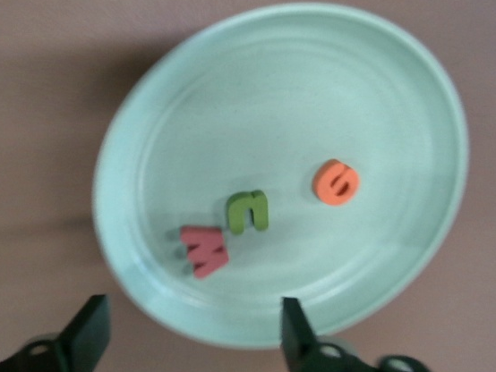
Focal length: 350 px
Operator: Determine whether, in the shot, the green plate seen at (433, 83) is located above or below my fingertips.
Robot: The green plate seen at (433, 83) appears above the fingertips in the shot.
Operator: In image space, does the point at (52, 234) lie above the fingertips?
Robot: Yep.
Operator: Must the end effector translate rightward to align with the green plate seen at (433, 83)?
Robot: Yep.
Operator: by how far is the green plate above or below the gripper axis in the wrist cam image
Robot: Estimate: 107mm up.
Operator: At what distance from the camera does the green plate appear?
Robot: I'd say 169mm.
